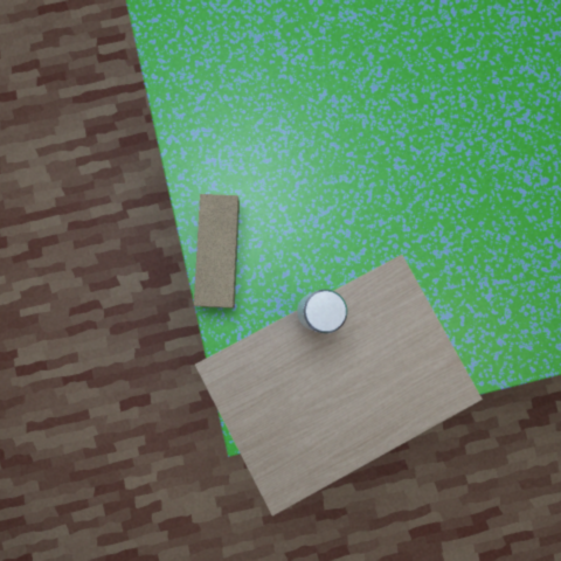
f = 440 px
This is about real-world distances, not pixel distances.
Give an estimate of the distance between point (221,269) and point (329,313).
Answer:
~19 cm
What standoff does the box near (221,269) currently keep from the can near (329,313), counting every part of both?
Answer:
~11 cm
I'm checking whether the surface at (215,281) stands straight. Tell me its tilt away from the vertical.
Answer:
~90°
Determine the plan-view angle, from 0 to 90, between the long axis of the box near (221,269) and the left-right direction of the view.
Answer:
~88°
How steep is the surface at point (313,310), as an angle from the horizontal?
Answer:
~0°
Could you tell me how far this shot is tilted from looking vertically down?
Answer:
~5°
